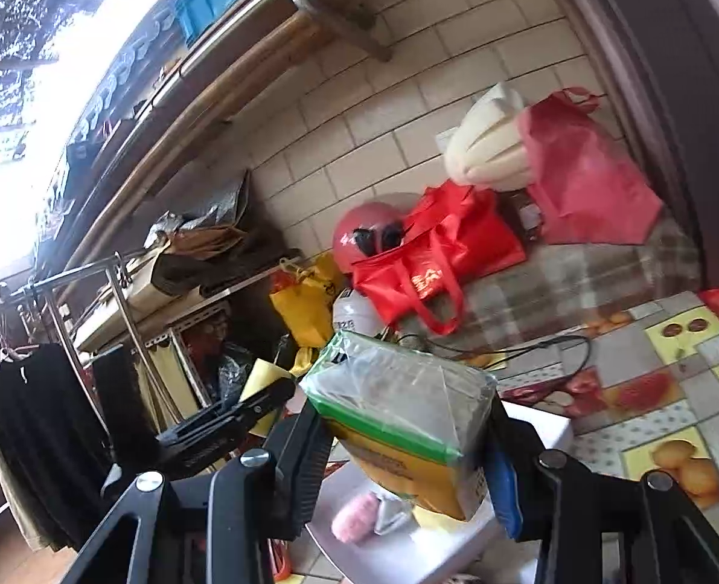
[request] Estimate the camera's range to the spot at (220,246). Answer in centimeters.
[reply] 114.8cm or so.
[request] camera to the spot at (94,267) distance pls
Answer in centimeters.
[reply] Somewhere near 85.9cm.
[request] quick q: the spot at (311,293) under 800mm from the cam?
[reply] No
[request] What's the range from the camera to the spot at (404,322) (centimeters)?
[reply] Its depth is about 88.8cm.
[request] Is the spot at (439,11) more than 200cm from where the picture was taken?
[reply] No
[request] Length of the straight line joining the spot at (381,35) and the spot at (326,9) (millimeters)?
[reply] That's roughly 440mm.
